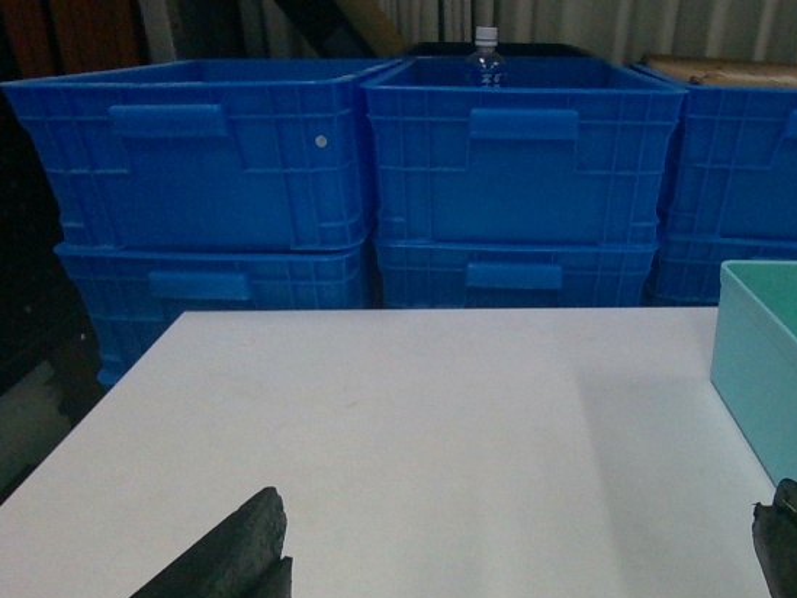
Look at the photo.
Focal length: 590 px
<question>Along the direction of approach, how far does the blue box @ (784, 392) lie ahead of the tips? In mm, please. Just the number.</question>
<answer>233</answer>
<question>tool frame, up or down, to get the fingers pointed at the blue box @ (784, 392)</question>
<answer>down</answer>
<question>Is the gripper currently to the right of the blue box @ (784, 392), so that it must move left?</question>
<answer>no</answer>
